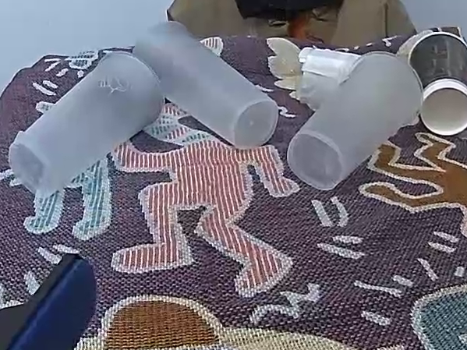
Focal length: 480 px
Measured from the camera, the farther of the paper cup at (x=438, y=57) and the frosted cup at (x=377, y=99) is the paper cup.
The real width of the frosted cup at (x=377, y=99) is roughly 2.5 in.
